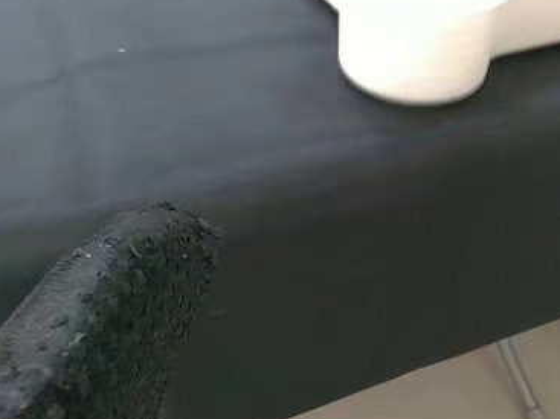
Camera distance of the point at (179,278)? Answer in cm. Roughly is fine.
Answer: Approx. 9cm.
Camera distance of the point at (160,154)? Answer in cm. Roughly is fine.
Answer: Approx. 18cm.
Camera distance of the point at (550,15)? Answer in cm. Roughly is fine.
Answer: Approx. 21cm.
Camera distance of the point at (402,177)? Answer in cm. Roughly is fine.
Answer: Approx. 19cm.
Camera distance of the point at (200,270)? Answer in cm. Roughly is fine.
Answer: Approx. 10cm.
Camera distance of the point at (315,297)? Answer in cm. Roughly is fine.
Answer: Approx. 20cm.
